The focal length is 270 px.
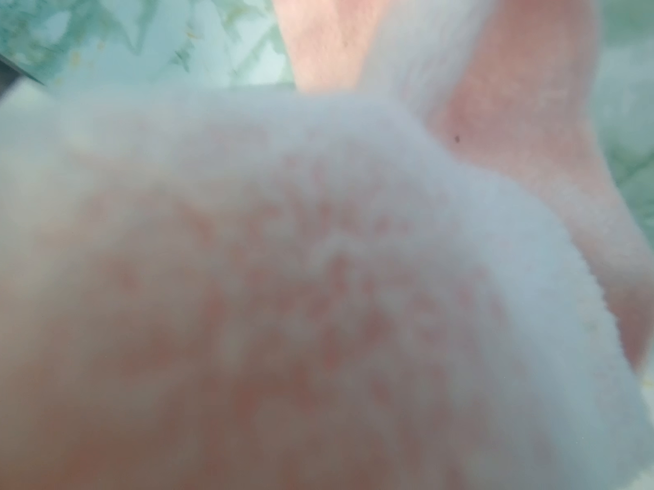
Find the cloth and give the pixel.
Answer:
(305, 276)

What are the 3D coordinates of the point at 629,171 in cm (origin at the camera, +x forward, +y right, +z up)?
(10.6, 11.8, 2.7)

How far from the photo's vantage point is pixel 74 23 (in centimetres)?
22.0

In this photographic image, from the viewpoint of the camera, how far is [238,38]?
0.546 feet

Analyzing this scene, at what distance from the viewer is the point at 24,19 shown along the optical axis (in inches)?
9.62

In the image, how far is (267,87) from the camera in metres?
0.158

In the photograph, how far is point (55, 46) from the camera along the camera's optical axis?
0.754 feet

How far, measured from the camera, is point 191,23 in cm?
17.8

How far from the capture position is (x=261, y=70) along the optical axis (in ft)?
0.532

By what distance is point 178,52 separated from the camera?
0.183 meters
